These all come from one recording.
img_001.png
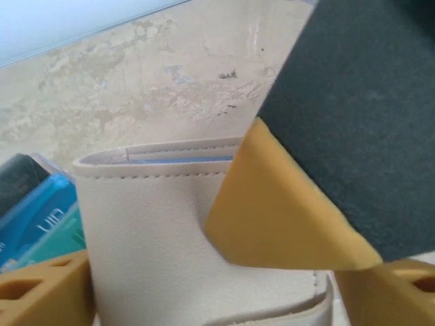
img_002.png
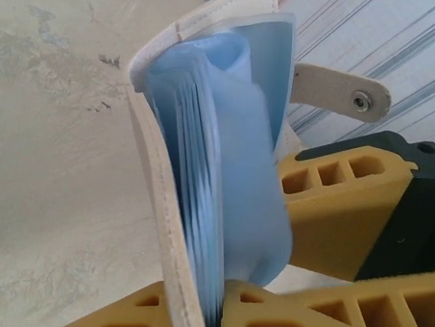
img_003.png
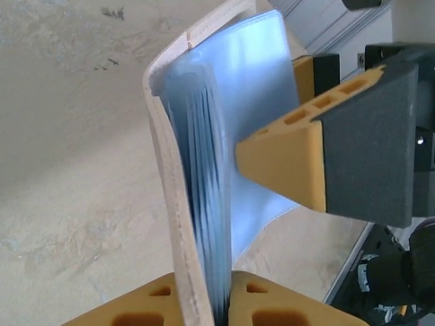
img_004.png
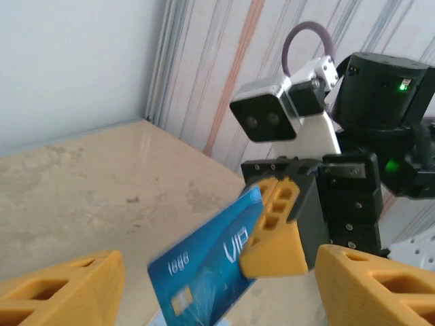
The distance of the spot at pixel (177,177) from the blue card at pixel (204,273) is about 0.56 m.
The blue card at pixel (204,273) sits 0.14 m from the camera.
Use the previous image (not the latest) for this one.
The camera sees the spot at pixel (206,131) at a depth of 0.08 m.
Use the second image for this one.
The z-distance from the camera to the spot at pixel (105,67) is 0.45 m.
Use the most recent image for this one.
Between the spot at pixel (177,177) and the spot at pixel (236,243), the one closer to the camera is the spot at pixel (236,243).
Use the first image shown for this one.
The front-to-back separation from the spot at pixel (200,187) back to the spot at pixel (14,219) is 0.14 m.
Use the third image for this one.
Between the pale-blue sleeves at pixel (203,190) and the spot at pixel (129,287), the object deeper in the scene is the spot at pixel (129,287).
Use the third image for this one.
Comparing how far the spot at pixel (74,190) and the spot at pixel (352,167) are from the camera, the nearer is the spot at pixel (352,167).
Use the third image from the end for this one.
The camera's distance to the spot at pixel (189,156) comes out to 0.08 m.
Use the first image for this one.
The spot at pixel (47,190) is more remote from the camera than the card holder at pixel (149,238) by 0.16 m.
